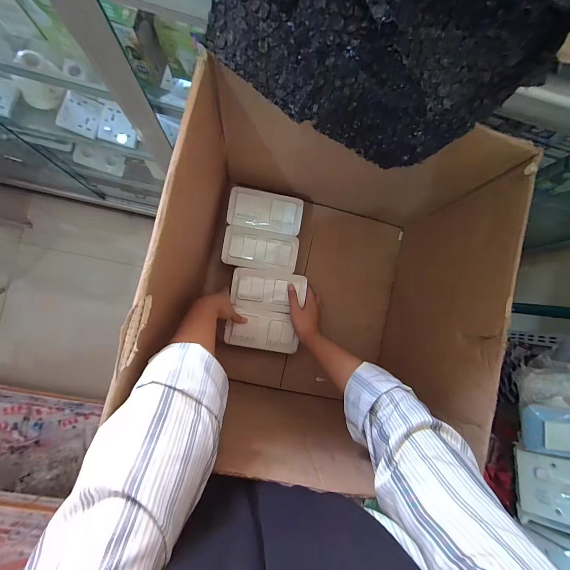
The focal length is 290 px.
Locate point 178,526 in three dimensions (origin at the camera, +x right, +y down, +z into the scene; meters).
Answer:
(-0.075, 0.171, 0.198)

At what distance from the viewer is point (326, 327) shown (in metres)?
0.703

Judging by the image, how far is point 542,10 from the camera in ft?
0.827

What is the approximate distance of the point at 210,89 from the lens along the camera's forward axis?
1.150 feet

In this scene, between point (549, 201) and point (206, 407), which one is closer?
point (206, 407)

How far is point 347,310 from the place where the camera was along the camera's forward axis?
70.0 centimetres

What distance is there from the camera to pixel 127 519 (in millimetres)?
175

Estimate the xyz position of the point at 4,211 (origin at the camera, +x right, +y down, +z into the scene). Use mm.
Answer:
(-1255, -327, 1320)

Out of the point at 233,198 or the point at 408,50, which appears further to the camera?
the point at 233,198

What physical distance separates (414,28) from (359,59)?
6.1 cm

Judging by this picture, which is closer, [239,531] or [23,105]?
[239,531]

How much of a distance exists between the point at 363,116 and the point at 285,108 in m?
0.098

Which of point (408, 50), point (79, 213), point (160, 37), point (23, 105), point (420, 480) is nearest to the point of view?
point (420, 480)

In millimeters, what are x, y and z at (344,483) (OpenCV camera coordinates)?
(69, 226, 318)

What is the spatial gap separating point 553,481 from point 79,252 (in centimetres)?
192.1

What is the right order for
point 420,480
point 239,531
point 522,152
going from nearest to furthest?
point 239,531 < point 420,480 < point 522,152

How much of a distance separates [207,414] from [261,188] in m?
0.513

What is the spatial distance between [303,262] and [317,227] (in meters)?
0.085

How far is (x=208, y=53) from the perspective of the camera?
0.325 metres

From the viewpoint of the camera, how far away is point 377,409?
0.338 metres

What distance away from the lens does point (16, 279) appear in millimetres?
1348

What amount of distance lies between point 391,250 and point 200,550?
0.636 metres

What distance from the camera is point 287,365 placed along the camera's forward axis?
635mm
